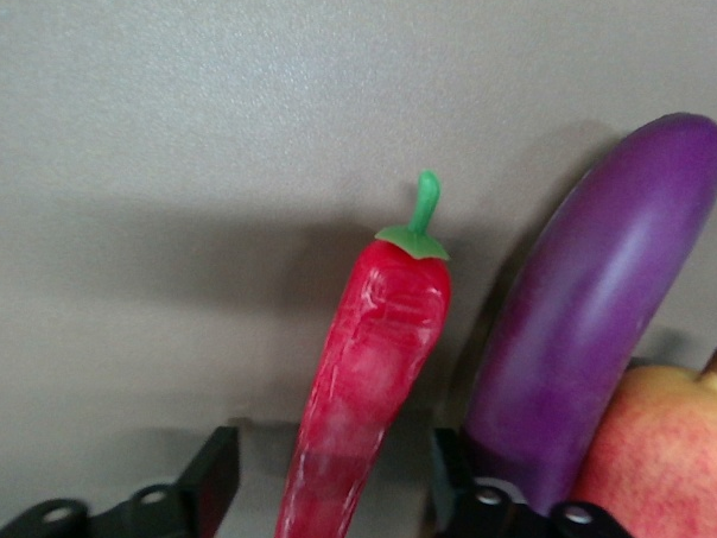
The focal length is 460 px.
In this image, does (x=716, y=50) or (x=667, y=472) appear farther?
(x=716, y=50)

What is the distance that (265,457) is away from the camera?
0.159 m

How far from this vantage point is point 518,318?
5.21 inches

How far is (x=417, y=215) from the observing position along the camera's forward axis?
0.134 metres

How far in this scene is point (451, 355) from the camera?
0.160 meters

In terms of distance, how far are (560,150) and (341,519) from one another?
13.9cm

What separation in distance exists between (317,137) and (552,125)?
2.95 inches

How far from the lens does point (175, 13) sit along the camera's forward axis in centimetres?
12.4

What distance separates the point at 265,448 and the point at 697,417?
0.134m

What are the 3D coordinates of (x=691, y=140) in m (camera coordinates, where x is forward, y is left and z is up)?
(0.122, -0.089, 0.034)

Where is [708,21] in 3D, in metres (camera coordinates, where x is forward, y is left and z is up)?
(0.146, -0.112, 0.079)

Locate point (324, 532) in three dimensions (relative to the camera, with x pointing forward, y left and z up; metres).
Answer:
(0.145, 0.011, -0.084)

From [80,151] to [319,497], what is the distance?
0.124 metres

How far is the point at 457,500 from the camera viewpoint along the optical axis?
0.372ft

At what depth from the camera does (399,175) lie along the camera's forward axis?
0.468ft

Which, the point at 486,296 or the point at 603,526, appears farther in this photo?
the point at 486,296

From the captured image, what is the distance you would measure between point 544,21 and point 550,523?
0.455 feet

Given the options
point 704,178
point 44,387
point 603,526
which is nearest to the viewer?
point 603,526

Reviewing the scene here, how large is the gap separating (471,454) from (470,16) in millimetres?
131

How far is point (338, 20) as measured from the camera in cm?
13.0

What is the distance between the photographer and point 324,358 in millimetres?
141

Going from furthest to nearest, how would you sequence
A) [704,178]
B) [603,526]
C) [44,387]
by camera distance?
[44,387] > [704,178] > [603,526]

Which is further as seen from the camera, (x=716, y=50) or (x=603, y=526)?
(x=716, y=50)
